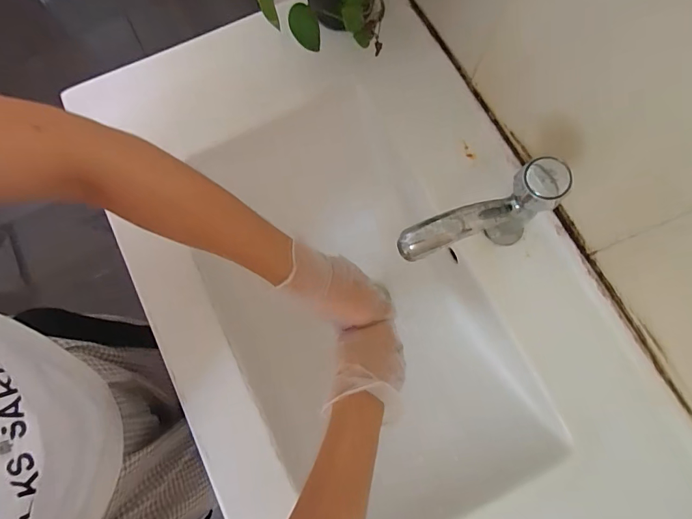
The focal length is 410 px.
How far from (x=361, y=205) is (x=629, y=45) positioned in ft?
1.03

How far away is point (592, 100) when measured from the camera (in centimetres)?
37.0

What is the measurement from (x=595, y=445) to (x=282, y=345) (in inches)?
14.22

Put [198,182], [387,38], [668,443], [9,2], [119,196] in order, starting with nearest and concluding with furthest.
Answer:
[119,196], [198,182], [668,443], [387,38], [9,2]

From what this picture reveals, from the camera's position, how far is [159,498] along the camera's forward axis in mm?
485

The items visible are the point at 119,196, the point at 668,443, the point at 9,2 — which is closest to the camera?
the point at 119,196

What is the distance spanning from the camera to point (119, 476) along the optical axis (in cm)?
40.1

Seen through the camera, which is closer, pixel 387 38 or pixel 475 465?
pixel 475 465

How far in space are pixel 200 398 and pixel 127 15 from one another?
1.97 meters

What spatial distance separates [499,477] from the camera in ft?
1.35

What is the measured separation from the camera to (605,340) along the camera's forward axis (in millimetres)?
424

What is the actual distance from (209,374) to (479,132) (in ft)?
1.34

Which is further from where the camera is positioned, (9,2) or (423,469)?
(9,2)

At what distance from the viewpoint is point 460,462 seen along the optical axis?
43.9cm

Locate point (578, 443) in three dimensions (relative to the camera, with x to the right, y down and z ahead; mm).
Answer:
(236, 186, 408)

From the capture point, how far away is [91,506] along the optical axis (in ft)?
1.16

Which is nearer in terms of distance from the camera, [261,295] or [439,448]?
[439,448]

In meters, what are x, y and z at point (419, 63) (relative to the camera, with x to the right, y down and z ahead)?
(0.095, -0.252, 0.520)

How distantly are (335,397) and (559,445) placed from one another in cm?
24.5

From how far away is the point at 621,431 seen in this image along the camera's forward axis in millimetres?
403

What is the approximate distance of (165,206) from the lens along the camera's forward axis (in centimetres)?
31.1

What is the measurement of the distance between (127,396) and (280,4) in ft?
1.70

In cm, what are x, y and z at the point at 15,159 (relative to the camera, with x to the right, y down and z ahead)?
(-19.2, -5.8, 24.0)
